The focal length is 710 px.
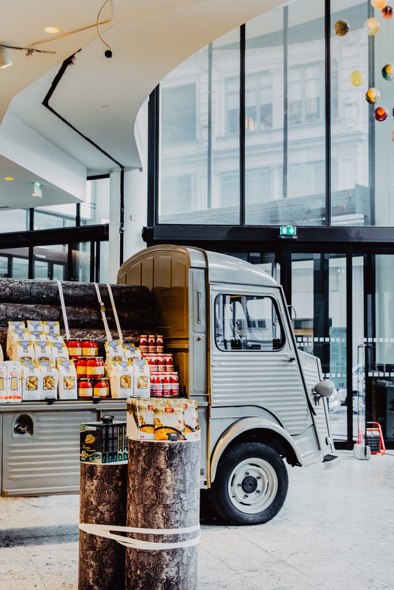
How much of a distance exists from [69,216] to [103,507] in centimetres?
878

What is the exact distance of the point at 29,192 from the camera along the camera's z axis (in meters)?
11.3

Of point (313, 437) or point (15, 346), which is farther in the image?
point (313, 437)

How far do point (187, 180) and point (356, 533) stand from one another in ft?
21.2

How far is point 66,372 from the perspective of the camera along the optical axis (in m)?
5.27

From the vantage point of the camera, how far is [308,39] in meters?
11.2

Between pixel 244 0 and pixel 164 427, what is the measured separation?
379cm

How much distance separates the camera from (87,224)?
12016mm

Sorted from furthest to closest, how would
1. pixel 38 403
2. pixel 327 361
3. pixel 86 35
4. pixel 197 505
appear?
1. pixel 327 361
2. pixel 86 35
3. pixel 38 403
4. pixel 197 505

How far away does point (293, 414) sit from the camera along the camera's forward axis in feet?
19.9

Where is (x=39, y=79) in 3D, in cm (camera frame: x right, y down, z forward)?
(-169, -232, 764)

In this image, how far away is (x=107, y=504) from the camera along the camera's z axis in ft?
13.3

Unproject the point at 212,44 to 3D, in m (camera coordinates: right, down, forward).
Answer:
(0.25, -3.98, 11.33)

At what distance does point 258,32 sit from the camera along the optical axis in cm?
1128

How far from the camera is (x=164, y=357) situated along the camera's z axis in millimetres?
5811

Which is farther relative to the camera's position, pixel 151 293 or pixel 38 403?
pixel 151 293

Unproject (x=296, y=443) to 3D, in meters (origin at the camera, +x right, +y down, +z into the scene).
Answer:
(0.85, 1.27, 6.03)

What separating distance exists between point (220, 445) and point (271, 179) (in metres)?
6.20

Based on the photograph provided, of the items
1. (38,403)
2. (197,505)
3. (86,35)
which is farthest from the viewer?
(86,35)

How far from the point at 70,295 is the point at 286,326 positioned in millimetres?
1895

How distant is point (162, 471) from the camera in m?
3.82

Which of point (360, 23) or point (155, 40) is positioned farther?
point (360, 23)

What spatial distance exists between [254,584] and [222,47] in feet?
29.3
